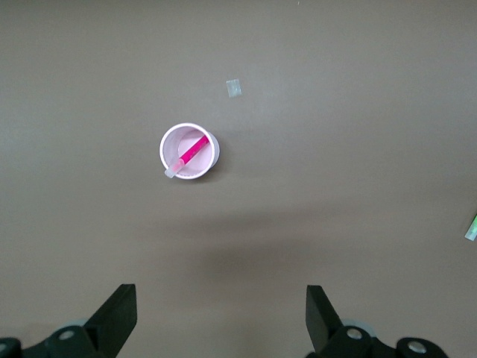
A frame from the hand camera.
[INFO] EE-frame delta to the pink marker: left: 0.101 metres, then up: 0.055 metres, then forward: 0.317 metres
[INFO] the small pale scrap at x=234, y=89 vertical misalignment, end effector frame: up: 0.204 metres
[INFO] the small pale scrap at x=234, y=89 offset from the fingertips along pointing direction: 0.401 metres
